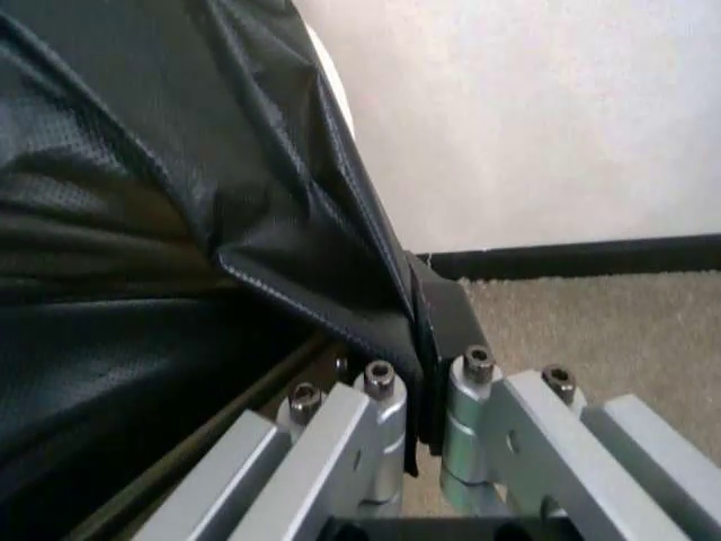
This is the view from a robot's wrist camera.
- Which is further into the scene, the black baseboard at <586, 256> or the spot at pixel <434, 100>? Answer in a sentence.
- Comparing the spot at pixel <434, 100> and the black baseboard at <586, 256>, the more distant object is the black baseboard at <586, 256>.
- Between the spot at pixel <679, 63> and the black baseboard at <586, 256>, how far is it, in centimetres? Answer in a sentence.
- The black baseboard at <586, 256> and the spot at pixel <679, 63> sit about 21.3 centimeters from each other.
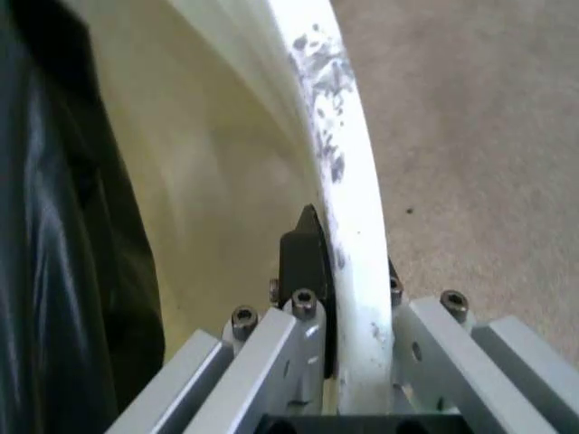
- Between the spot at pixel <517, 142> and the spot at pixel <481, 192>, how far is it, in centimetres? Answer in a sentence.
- The spot at pixel <481, 192> and the spot at pixel <517, 142> sit about 6.1 centimeters from each other.
